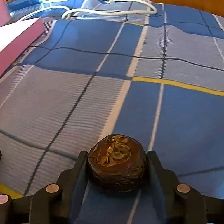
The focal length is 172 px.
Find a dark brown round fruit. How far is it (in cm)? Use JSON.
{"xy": [116, 170], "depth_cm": 9.8}
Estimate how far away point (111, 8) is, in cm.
33.6
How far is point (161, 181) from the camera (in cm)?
8.2
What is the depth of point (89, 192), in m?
0.109
